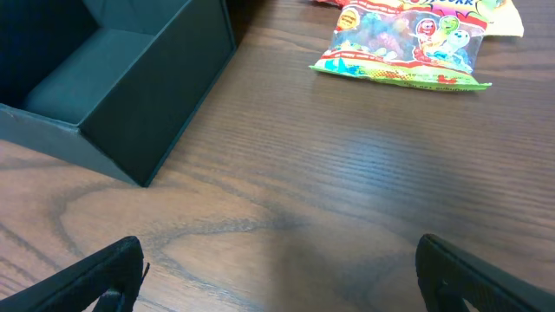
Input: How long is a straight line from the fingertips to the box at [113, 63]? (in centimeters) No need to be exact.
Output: Approx. 31 cm.
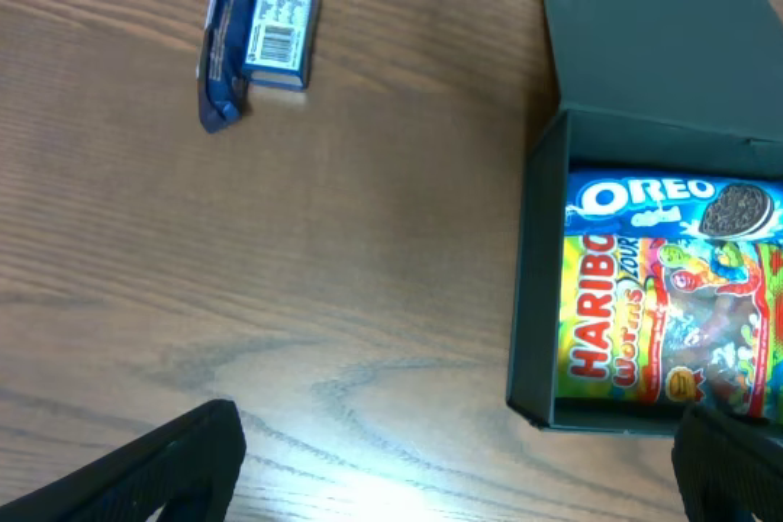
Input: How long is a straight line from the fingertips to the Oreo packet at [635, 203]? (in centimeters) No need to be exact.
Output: Approx. 25 cm.
